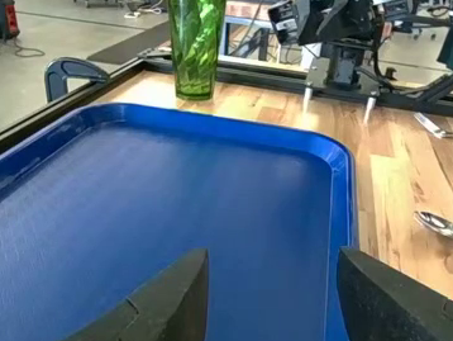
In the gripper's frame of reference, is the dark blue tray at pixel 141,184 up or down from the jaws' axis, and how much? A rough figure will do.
down by 80 mm
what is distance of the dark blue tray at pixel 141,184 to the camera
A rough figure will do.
approximately 431 mm
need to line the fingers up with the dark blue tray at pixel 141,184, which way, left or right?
left
